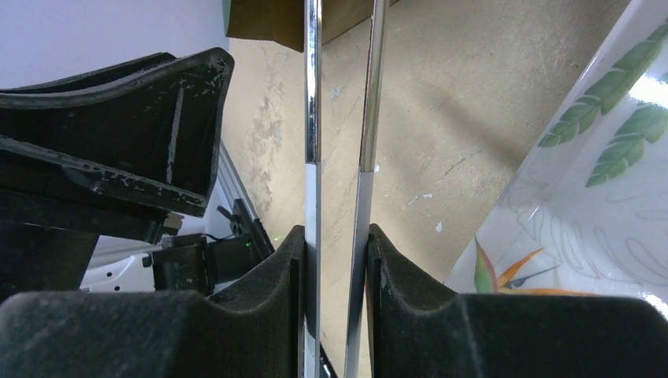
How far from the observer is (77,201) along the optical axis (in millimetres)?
126

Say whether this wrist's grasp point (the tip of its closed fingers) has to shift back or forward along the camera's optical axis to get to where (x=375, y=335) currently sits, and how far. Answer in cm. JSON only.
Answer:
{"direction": "back", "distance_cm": 5.4}

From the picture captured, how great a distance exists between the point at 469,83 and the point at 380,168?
0.308 ft

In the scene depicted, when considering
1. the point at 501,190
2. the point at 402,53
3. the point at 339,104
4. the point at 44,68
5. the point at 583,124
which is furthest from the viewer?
the point at 44,68

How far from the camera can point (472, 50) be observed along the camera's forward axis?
18.5cm

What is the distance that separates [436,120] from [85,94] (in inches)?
6.95

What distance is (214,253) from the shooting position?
47.1 centimetres

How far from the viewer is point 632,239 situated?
0.131 meters

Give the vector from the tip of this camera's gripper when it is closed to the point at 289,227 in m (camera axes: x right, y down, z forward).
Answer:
(-0.061, 0.026, 0.271)

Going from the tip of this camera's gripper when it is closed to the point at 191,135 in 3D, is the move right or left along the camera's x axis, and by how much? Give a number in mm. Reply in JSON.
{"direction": "left", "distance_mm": 67}

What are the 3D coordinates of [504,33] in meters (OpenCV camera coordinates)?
(0.083, -0.080, 0.169)

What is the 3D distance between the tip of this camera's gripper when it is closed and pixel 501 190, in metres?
0.094

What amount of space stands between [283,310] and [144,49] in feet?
1.978

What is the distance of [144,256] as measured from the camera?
405 mm

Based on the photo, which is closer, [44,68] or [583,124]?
[583,124]

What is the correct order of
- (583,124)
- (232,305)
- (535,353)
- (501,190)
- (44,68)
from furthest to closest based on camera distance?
(44,68) > (501,190) > (583,124) > (232,305) > (535,353)

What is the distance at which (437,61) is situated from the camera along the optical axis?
0.205 m

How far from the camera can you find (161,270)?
0.411m

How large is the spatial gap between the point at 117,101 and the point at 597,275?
0.207 meters

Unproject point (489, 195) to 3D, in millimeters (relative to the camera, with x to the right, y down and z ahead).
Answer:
(82, 1, 186)

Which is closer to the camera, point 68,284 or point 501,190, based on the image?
point 68,284

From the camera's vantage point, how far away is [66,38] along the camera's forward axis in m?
0.474

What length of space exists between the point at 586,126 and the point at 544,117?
23 millimetres

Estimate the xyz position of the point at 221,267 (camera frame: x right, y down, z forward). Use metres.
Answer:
(-0.164, 0.102, 0.469)

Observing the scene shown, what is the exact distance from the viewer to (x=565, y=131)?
0.137m

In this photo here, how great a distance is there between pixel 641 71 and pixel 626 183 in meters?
0.041

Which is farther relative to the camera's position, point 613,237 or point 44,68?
point 44,68
